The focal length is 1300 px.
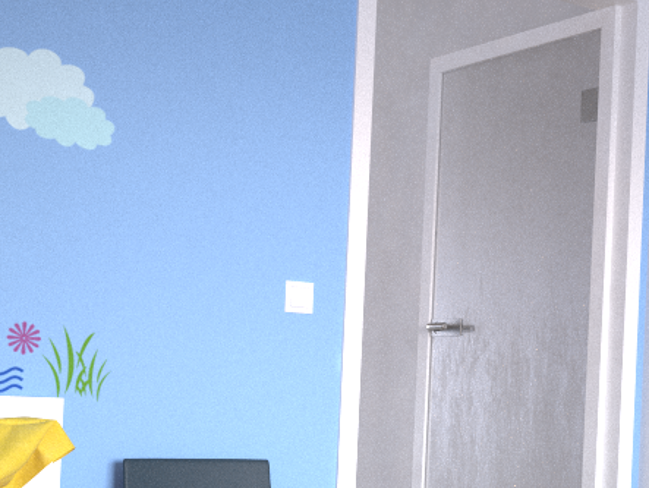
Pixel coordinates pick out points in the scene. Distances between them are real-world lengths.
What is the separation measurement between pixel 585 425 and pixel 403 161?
165cm

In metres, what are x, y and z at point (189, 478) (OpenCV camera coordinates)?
(-0.32, 0.56, 3.10)

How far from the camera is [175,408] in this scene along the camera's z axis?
316cm

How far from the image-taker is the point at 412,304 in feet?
16.7

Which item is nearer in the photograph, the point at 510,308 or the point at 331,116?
the point at 331,116

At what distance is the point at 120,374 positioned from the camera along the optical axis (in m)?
3.10

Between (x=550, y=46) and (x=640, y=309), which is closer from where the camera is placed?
(x=640, y=309)

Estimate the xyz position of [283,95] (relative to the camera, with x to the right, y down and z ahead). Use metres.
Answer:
(-0.10, -0.37, 3.38)

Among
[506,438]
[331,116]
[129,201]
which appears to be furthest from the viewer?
[506,438]

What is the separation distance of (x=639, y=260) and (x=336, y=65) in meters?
1.16

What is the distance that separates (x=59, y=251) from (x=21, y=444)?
2.58 ft

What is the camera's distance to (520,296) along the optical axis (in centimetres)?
427

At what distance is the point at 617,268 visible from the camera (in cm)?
393

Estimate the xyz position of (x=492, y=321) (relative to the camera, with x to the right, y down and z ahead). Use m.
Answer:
(0.57, 0.26, 4.38)

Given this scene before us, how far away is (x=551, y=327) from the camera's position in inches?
163

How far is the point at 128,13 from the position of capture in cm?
319

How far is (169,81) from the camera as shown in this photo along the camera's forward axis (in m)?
3.23

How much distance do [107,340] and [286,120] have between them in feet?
2.42

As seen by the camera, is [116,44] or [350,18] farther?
[350,18]

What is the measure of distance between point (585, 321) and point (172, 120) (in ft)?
4.96

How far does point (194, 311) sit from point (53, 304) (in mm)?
350

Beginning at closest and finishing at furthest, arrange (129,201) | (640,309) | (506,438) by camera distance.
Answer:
(129,201)
(640,309)
(506,438)

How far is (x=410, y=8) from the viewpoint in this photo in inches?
209
